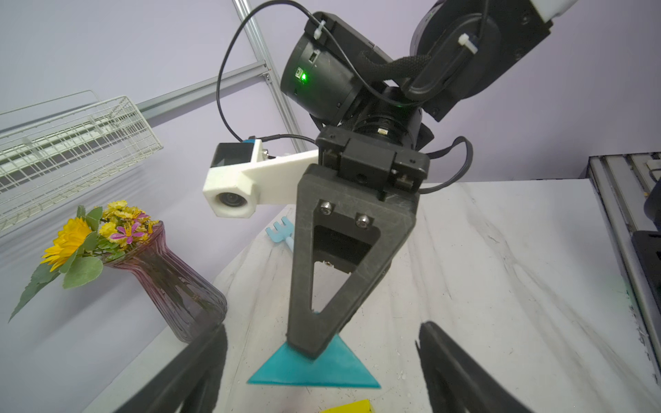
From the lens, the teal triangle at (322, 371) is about 10 cm away.
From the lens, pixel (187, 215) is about 58 cm away.
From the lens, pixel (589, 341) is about 25 cm away.
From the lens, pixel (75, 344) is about 43 cm away.
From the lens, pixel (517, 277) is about 33 cm away.
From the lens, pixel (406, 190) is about 13 cm away.
